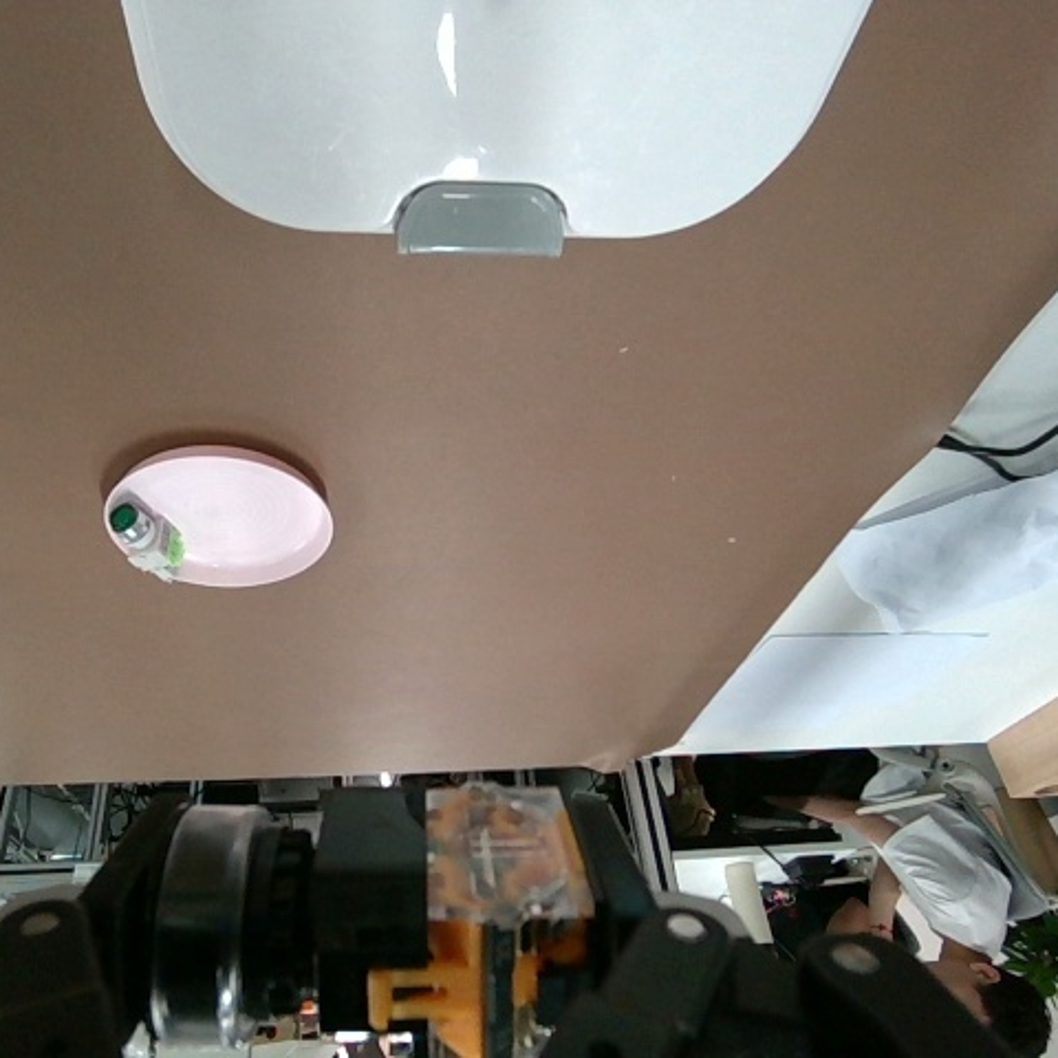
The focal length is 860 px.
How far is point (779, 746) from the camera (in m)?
1.345
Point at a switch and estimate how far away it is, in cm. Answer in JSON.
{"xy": [481, 929], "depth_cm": 11.5}
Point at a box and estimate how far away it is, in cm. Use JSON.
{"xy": [497, 98], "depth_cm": 28.5}
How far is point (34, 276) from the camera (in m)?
0.511
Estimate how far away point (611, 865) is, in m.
0.131
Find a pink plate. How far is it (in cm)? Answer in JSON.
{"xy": [254, 516], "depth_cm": 70.7}
